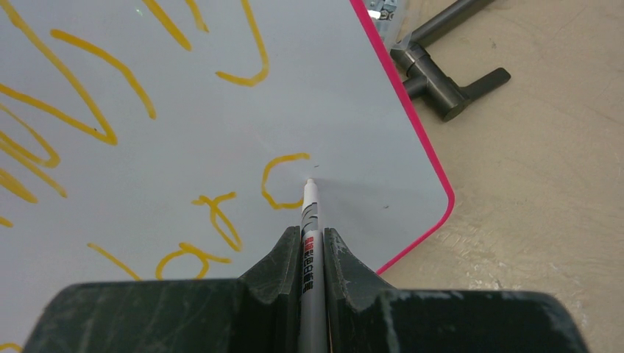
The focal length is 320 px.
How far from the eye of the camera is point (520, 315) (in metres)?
0.03

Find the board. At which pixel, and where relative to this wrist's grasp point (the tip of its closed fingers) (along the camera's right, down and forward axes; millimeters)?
(352,110), offset (20, -63, 20)

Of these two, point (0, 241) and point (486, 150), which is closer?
point (0, 241)

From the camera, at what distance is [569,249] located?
255 mm

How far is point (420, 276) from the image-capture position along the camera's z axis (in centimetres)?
27.6

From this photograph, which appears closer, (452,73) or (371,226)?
(371,226)

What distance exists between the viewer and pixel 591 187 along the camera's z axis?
260mm

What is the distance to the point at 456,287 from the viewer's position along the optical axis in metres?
0.27

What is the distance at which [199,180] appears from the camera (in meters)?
0.16

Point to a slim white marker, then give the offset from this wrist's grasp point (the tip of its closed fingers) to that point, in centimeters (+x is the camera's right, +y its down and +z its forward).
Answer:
(308, 213), offset (-0.2, -1.1, -0.1)

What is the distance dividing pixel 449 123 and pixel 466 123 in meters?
0.01

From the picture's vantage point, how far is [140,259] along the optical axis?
177 mm

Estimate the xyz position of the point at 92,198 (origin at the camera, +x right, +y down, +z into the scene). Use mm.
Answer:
(-108, 8, 151)

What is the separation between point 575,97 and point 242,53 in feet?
0.97

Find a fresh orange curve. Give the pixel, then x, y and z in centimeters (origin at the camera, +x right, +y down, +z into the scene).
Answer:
(265,179), at (-2.9, -0.1, 17.4)

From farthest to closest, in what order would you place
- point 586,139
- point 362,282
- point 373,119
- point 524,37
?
point 524,37, point 586,139, point 373,119, point 362,282

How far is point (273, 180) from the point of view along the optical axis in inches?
6.92

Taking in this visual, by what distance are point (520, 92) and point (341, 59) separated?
0.22 metres

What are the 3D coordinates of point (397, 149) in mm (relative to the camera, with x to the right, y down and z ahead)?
(48, -19, 191)

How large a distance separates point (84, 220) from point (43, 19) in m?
0.09
